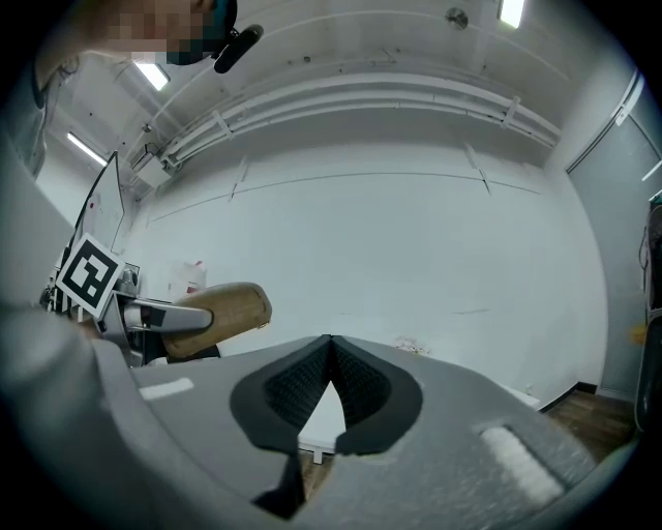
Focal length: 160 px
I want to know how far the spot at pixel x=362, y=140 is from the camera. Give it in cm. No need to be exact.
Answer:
Approx. 127 centimetres.
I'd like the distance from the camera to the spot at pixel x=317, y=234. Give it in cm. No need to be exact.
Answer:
Approx. 107 centimetres.
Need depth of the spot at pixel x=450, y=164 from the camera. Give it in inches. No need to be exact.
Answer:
Approx. 41 inches.
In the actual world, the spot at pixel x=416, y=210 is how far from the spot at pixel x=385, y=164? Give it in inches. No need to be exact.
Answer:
Approx. 20 inches.
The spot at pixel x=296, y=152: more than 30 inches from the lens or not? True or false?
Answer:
True.
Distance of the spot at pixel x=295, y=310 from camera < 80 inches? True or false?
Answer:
True.
